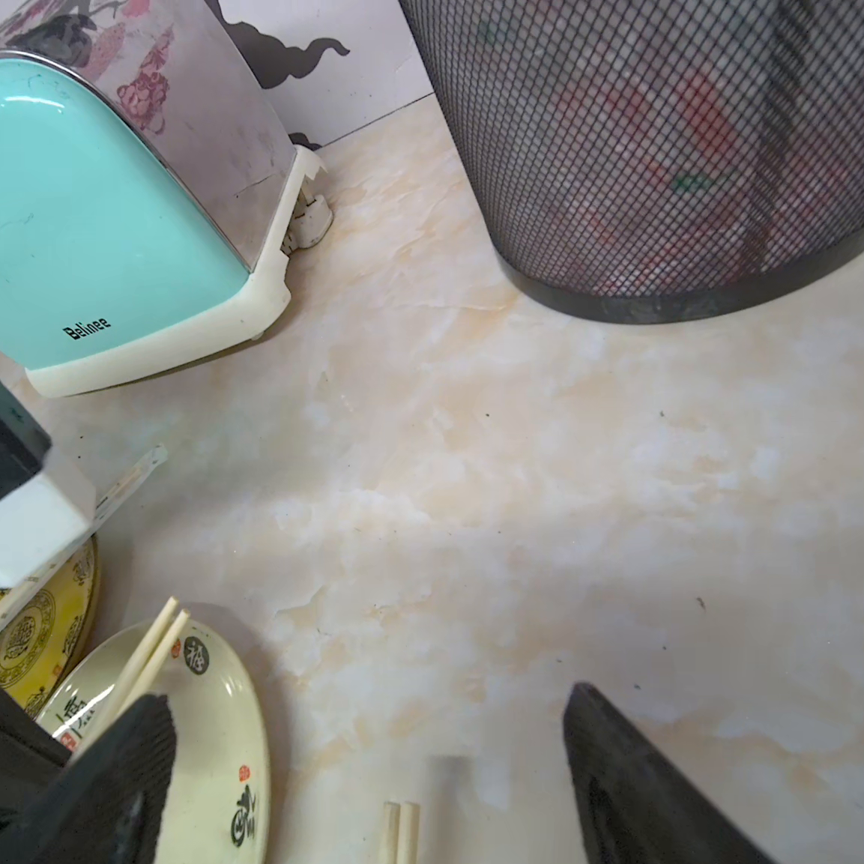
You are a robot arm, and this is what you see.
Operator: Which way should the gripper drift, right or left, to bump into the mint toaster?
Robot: Left.
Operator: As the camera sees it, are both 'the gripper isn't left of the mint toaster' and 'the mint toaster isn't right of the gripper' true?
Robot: Yes.
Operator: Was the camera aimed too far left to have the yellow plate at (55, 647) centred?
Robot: No.
